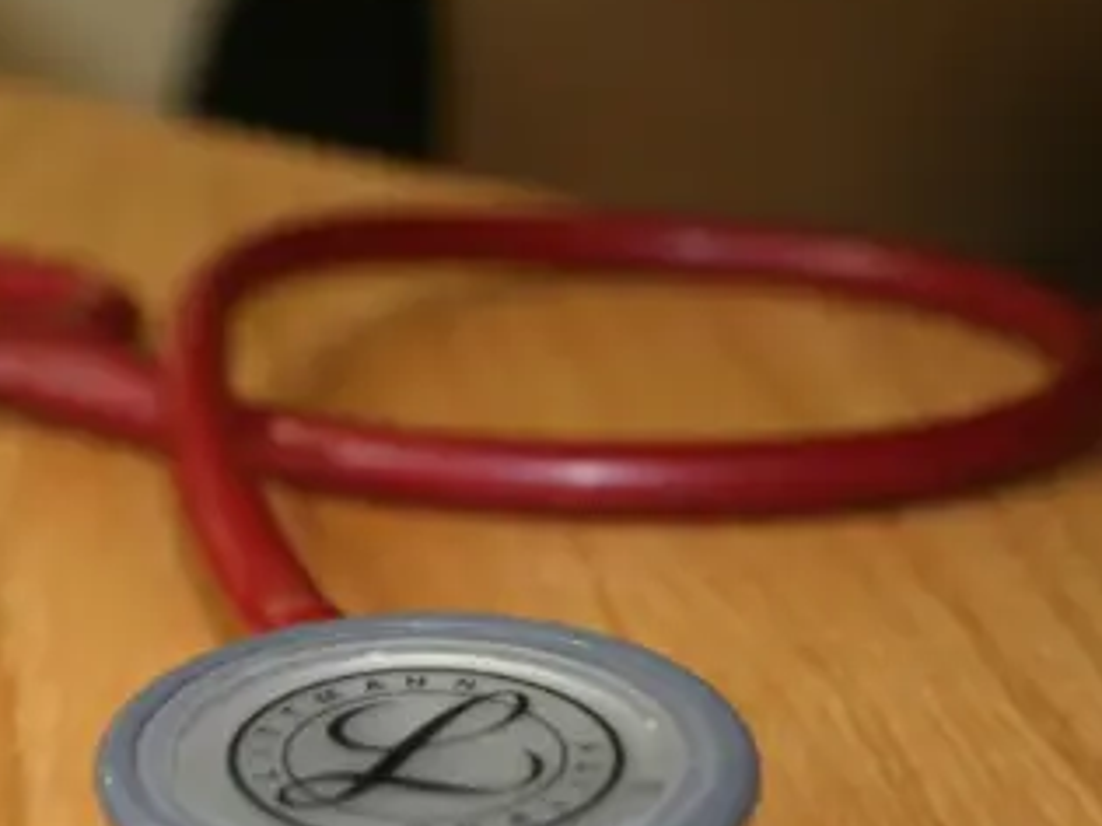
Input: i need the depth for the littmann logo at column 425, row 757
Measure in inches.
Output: 12.4 in or so.
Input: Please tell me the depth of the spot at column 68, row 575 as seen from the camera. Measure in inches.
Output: The depth is 15.4 in.
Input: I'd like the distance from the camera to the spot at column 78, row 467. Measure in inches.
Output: Its depth is about 16.5 in.
